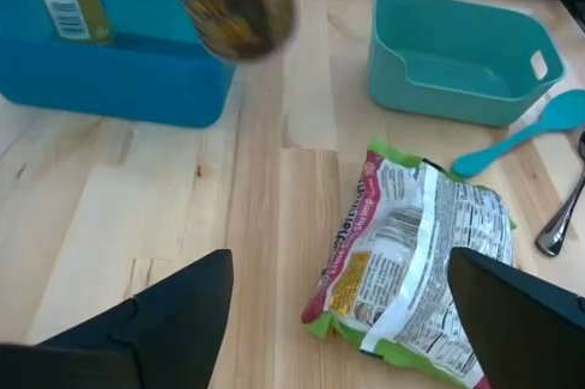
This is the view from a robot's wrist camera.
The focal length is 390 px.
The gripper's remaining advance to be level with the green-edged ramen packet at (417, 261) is 8.6 cm.
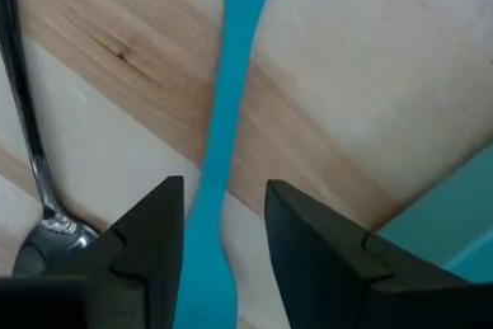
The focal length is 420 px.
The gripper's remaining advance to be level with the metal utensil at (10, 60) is 2.8 cm.
